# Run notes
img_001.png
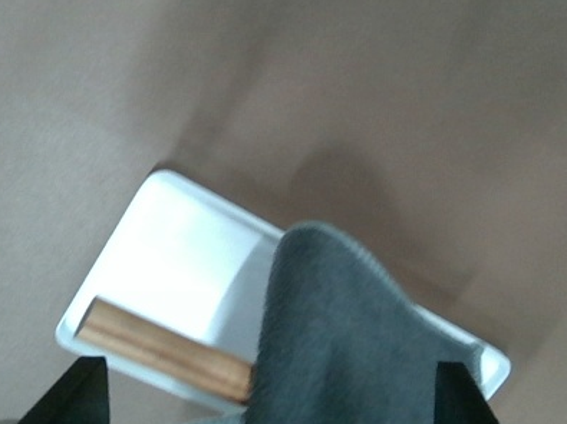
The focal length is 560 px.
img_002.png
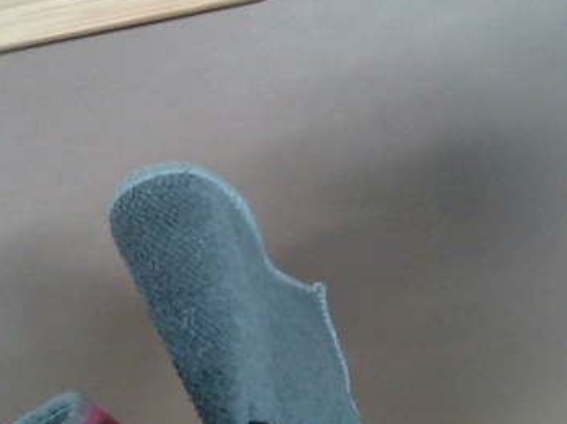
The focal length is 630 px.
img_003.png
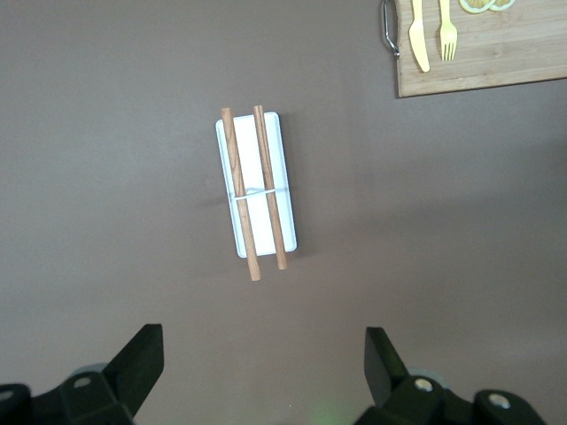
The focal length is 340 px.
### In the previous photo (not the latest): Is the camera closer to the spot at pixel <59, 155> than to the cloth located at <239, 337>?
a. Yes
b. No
b

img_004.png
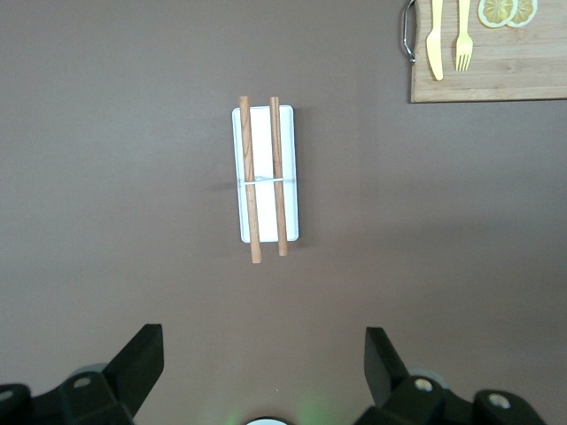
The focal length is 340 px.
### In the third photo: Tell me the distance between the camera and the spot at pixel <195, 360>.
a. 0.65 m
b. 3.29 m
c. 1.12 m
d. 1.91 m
a

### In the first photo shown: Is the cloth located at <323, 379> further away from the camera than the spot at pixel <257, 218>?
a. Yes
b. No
b

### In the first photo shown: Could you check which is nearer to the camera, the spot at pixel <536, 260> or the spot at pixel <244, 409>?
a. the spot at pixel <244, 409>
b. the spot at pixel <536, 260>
a

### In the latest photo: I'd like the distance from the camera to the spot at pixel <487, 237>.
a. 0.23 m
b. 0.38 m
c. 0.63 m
c

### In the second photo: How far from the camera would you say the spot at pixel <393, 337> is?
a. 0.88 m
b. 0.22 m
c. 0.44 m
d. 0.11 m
c

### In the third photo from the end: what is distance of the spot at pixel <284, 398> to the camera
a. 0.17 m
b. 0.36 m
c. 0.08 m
a

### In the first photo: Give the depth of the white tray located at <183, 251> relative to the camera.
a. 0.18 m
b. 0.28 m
b

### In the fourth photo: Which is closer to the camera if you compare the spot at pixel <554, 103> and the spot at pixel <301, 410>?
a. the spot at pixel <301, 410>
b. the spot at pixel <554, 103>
b

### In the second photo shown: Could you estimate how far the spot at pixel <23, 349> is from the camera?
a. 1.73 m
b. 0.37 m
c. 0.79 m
b

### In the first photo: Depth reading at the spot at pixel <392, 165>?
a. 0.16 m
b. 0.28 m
b

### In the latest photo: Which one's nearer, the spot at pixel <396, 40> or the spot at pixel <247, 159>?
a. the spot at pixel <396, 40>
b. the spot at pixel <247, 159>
b

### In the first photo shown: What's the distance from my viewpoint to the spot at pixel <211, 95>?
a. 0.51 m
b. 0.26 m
b

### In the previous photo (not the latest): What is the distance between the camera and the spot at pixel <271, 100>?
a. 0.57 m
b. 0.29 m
a

